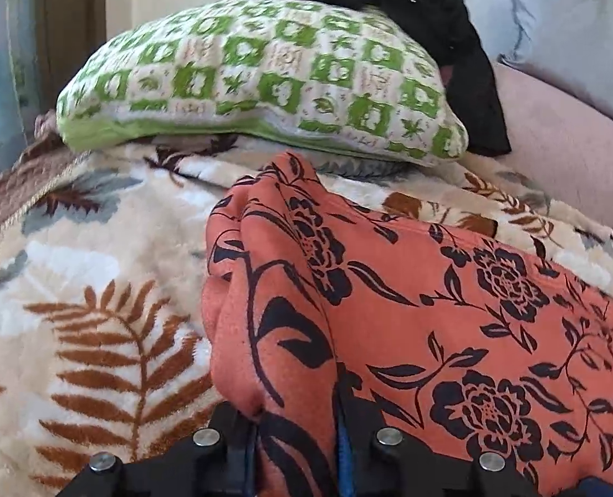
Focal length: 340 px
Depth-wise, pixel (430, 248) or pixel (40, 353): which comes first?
pixel (40, 353)

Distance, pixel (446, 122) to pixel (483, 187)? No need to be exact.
14 cm

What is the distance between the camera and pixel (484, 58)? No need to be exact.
42 cm

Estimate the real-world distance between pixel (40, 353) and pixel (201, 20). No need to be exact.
37 cm

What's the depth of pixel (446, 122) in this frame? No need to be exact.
33 cm

